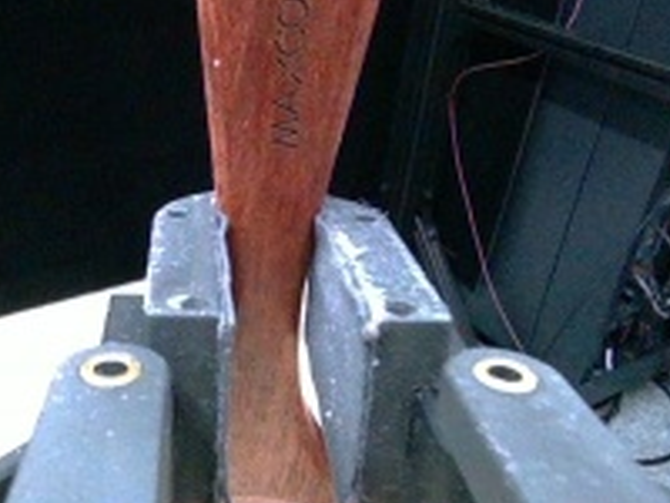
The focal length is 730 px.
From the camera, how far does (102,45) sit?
1.07 metres

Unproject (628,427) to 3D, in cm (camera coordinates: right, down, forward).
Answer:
(54.2, 33.1, 154.4)

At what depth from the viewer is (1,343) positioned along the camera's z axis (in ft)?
1.85

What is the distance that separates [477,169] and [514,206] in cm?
9.6

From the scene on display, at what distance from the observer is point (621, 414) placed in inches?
61.82

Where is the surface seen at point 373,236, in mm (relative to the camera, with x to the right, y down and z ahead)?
(4, -2, 91)

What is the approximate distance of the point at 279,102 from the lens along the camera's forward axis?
8.3 cm

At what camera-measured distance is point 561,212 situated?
138.1 centimetres

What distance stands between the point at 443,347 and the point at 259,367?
3.4cm

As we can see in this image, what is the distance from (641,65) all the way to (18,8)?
0.89 metres

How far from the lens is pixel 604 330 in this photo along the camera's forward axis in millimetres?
1425

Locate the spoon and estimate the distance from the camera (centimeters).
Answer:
(296,15), 7.8 centimeters

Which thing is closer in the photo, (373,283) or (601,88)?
(373,283)

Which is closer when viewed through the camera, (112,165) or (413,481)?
(413,481)

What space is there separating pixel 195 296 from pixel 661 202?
54.24 inches

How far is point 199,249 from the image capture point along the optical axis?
0.08 meters

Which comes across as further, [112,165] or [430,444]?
[112,165]

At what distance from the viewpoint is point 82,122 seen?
110.9 centimetres
